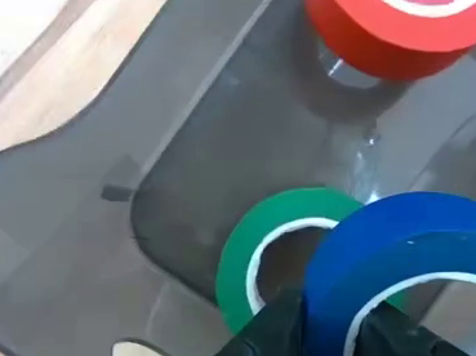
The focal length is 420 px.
### farther from the fingertips — the red roll located at (x=400, y=35) or the blue tape located at (x=419, y=234)?
red roll

### Ignoring horizontal offset, is the green tape located at (x=302, y=208) down or up from the red roll located at (x=400, y=35) in the frame?
down

### To be at the green tape located at (x=302, y=208), must the blue tape located at (x=419, y=234) go farther from the camera or closer to it?
farther

### In the photo, does the green tape located at (x=302, y=208) lie right or left of the blue tape located at (x=419, y=234)?
left

